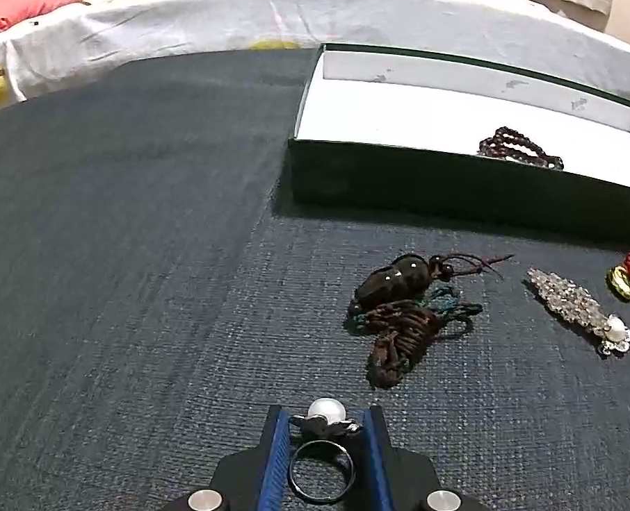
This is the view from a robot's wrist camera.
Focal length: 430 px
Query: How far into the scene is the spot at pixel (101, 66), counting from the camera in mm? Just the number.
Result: 577
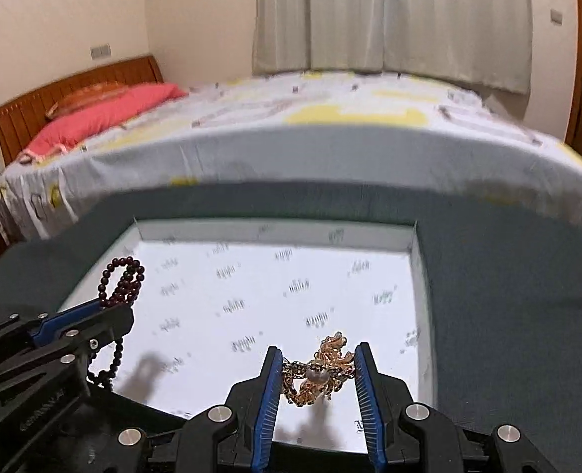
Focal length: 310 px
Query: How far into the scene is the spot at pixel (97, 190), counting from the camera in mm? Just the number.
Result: 665
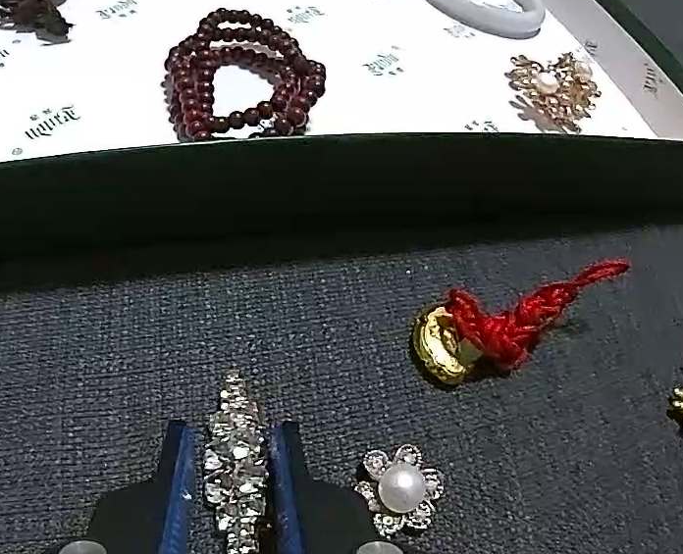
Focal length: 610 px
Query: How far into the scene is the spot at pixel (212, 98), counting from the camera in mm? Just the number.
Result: 181
